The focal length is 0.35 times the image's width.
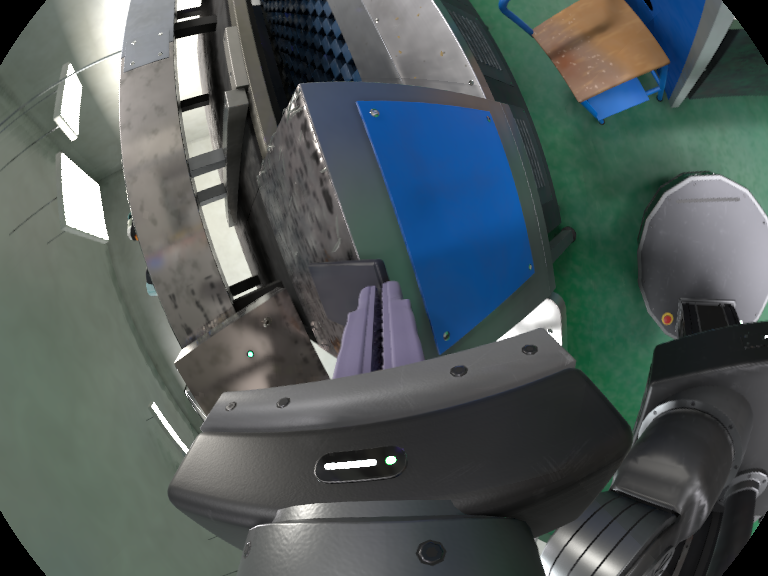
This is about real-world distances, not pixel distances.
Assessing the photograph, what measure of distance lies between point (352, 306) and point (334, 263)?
1.67 inches

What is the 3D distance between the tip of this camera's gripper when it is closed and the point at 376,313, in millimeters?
38

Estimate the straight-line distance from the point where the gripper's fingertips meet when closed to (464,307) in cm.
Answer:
13.5

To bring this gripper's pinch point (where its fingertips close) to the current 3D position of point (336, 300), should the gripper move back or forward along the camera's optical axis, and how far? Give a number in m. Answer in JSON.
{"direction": "forward", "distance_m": 0.084}

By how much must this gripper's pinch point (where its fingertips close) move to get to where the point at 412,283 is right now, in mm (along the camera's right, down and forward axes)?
(27, -12, 62)

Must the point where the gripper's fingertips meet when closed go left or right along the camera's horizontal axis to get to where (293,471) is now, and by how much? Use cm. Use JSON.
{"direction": "left", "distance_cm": 1.9}

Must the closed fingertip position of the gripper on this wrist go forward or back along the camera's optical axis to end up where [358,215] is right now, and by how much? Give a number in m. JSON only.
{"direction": "forward", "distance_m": 0.029}

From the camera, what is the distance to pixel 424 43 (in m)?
0.381

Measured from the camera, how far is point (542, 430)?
0.131ft

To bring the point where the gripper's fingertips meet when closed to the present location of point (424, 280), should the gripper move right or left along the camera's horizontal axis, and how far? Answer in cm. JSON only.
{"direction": "right", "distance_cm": 3.9}

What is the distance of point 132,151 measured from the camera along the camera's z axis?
12.37 inches

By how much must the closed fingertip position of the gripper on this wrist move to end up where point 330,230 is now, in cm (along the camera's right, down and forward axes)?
(-4.8, -6.1, 5.2)

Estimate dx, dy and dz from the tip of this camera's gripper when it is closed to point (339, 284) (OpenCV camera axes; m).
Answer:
(-0.041, -0.011, 0.060)

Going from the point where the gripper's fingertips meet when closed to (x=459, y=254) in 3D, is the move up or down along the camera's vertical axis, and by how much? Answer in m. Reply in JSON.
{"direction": "up", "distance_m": 0.044}

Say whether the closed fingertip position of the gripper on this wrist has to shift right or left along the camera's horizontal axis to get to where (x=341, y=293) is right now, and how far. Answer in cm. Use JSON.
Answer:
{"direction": "left", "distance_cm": 4.0}

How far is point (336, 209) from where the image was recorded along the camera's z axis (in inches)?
8.35

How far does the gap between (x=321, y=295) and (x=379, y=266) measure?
0.142 m

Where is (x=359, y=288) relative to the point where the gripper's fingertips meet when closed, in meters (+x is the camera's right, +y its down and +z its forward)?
(-0.019, -0.008, 0.029)

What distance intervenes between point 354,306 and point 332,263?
1.78 inches

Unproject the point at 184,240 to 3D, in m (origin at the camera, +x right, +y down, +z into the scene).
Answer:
(-0.386, -0.092, 0.412)
